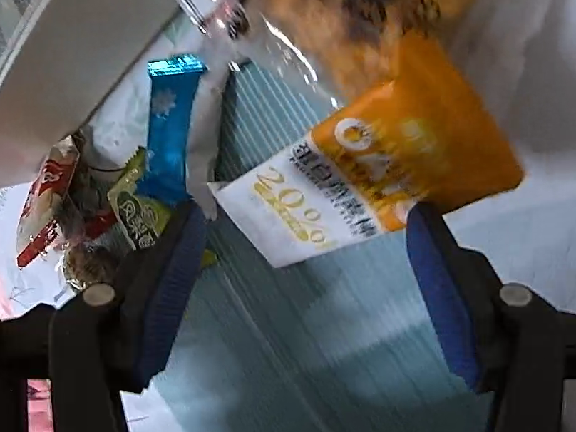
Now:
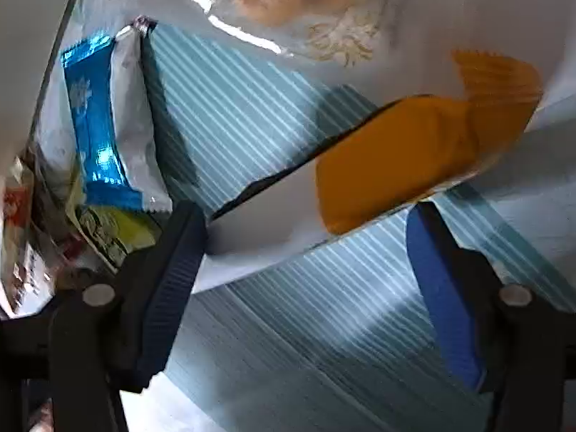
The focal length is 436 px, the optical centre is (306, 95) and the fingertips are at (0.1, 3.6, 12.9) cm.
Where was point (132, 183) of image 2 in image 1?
[188, 188]
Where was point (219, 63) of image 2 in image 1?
[292, 112]
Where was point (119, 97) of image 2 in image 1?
[199, 115]
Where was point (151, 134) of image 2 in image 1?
[216, 152]
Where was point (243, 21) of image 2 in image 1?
[337, 93]
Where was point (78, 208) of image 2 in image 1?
[122, 195]
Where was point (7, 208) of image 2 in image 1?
[46, 175]
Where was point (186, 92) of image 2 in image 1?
[255, 126]
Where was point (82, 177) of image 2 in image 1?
[141, 171]
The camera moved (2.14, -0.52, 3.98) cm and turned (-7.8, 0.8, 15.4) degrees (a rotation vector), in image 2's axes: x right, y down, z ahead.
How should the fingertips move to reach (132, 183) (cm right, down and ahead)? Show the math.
In image 1: (188, 188)
Lens distortion: too large to triangulate
Depth ~ 16.6 cm
Right of the camera ~ -7.2 cm
Down from the camera ~ 3.6 cm
From the fingertips = (right, down, depth) - fingertips = (-7.2, 3.6, 16.6) - (0.1, 3.6, 12.9) = (-7.3, 0.0, 3.7) cm
Between the fingers? no
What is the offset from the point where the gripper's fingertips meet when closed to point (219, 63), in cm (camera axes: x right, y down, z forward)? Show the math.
In image 1: (292, 112)
Lens distortion: small
Without the rotation = (292, 112) rotated by (7.8, -0.8, -15.4) degrees = (283, 57)
Shift in x = 283 - 219 = 64 px
Pixels from centre = 283 - 306 = -23 px
Depth = (focal length * move right - pixels from centre * move ahead) / shift = (436 * 2.14 - (-23) * 3.98) / 64 = (933.04 - (-91.54)) / 64 = 1024.58 / 64 = 16.0 cm
Right of the camera = (x - centre x) * depth / focal length = (219 - 306) * 16.0 / 436 = -3.2 cm
Down from the camera = (y - centre y) * depth / focal length = (63 - 95) * 16.0 / 436 = -1.2 cm
From the fingertips = (right, down, depth) - fingertips = (-3.2, -1.2, 16.0) - (0.1, 3.6, 12.9) = (-3.3, -4.8, 3.1) cm
Between the fingers? no
